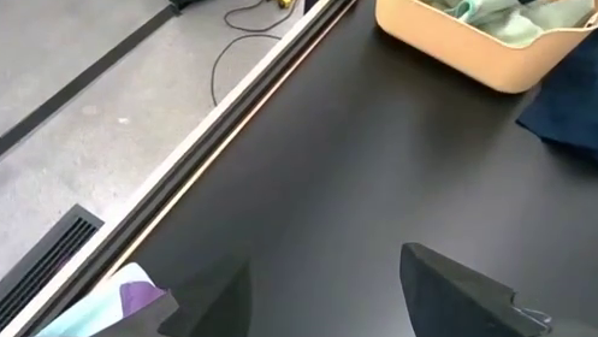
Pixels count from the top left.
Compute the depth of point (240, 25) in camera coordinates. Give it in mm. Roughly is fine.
about 1777 millimeters
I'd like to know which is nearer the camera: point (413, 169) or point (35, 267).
point (413, 169)
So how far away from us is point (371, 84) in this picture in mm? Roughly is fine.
about 546 millimeters
